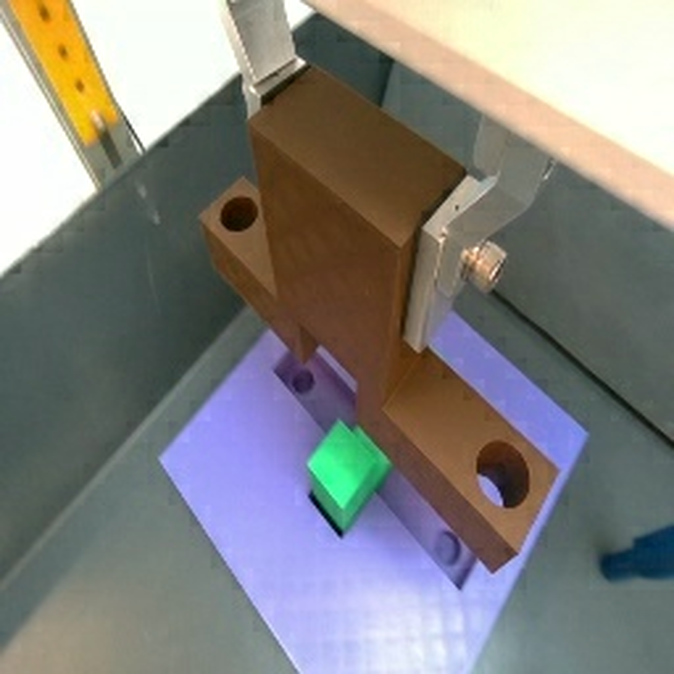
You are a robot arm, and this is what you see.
Seen from the camera, the spot at pixel column 251, row 327 lies at a depth of 41.1cm.
The spot at pixel column 543, row 138 lies at roughly 6.6cm from the camera.
From the lens, the spot at pixel column 301, row 354 is about 20.3cm away.
The real-world distance between the spot at pixel column 425, row 506 and the spot at pixel column 325, row 177 is approximately 24.4cm.
